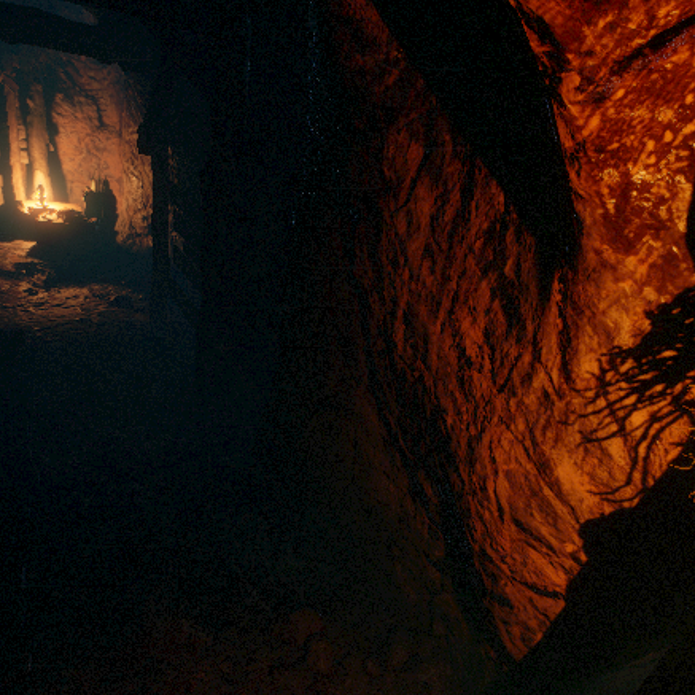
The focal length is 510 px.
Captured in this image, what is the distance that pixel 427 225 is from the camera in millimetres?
3181

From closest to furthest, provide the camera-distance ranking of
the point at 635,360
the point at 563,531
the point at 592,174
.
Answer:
the point at 592,174
the point at 635,360
the point at 563,531

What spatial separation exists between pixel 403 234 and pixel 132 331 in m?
6.23

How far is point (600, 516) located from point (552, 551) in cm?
38

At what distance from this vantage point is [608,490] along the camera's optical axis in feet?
7.48

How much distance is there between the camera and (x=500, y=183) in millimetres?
2668

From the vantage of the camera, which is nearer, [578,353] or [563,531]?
[578,353]

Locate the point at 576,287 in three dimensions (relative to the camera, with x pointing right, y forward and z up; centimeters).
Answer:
(96, 210, 25)

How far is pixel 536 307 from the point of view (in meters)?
2.46

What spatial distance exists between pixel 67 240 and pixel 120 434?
674 cm

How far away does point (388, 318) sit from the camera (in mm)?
3654

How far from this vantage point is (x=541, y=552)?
8.62ft

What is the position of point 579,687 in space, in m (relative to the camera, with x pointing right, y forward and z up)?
(1.57, 3.19, -2.30)

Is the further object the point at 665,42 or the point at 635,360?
the point at 635,360

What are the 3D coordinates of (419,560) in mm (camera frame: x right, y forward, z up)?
(597, 4031, -1757)

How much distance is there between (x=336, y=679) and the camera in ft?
12.1

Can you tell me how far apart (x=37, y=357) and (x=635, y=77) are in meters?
7.46

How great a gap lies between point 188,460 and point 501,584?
3874 mm

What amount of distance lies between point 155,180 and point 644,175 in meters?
6.89

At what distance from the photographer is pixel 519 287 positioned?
2616 mm

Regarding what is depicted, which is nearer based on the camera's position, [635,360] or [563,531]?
[635,360]

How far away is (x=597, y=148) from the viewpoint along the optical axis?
164 cm

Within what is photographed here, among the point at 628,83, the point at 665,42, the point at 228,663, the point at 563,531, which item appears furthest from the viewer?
the point at 228,663
